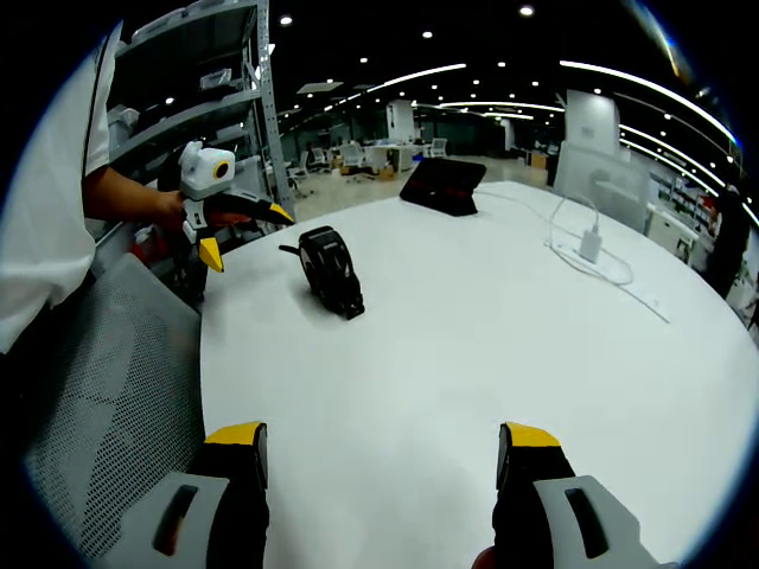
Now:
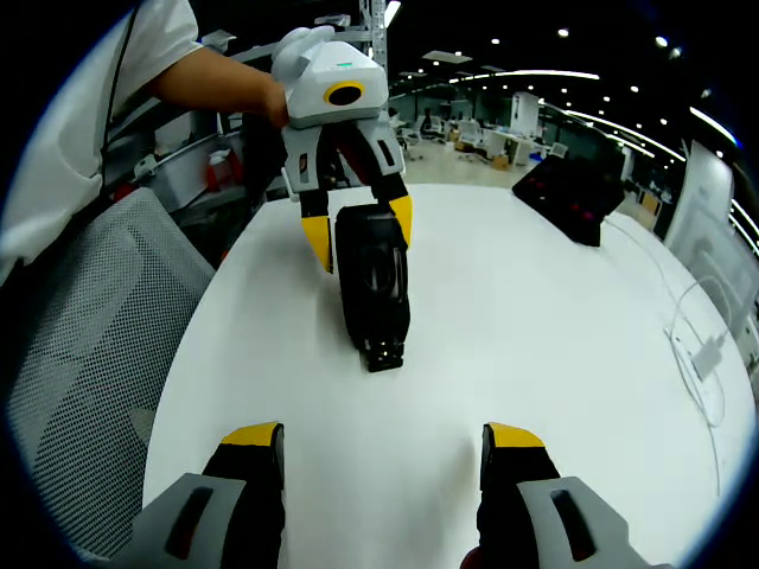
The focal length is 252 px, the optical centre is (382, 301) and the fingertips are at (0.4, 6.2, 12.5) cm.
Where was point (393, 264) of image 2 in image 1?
[343, 253]
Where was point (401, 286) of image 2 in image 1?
[350, 264]
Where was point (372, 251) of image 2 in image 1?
[331, 248]
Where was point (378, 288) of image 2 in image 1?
[341, 267]
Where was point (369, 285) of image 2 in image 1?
[335, 266]
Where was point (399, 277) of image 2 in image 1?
[347, 260]
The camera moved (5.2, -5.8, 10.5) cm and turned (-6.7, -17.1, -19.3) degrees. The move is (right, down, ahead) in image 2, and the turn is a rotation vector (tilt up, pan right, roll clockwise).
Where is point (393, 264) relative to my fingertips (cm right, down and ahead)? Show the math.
Match in image 1: (343, 253)
Lens distortion: small
Without the rotation = (343, 253) rotated by (6.7, 17.1, 19.3) degrees = (441, 224)
Disparity in x = 441 − 393 = 48 px
Pixels from centre = 441 − 382 = 59 px
Depth = (focal length × move right − pixels from centre × move ahead) ÷ disparity = (252 × 5.2 − 59 × 10.5) ÷ 48 = (1310.4 − 619.5) ÷ 48 = 690.9 ÷ 48 = 14.4 cm
Right of the camera = (x − centre x) × depth ÷ focal length = (393 − 382) × 14.4 ÷ 252 = 0.6 cm
Down from the camera = (y − centre y) × depth ÷ focal length = (264 − 301) × 14.4 ÷ 252 = -2.1 cm
From the fingertips = (right, down, depth) − fingertips = (0.6, -2.1, 14.4) − (0.4, 6.2, 12.5) = (0.2, -8.3, 1.9) cm
Between the fingers? no
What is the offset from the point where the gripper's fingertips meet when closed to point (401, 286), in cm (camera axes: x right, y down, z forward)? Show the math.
Match in image 1: (350, 264)
Lens distortion: small
Without the rotation = (350, 264) rotated by (6.7, 17.1, 19.3) degrees = (444, 237)
Disparity in y = 237 − 286 = -49 px
Pixels from centre = 237 − 301 = -64 px
Depth = (focal length × move down − pixels from centre × move ahead) ÷ disparity = (252 × (-5.8) − (-64) × 10.5) ÷ (-49) = (-1461.6 − (-672)) ÷ (-49) = -789.6 ÷ (-49) = 16.1 cm
Right of the camera = (x − centre x) × depth ÷ focal length = (401 − 382) × 16.1 ÷ 252 = 1.2 cm
Down from the camera = (y − centre y) × depth ÷ focal length = (286 − 301) × 16.1 ÷ 252 = -1.0 cm
From the fingertips = (right, down, depth) − fingertips = (1.2, -1.0, 16.1) − (0.4, 6.2, 12.5) = (0.8, -7.2, 3.6) cm
Between the fingers? no
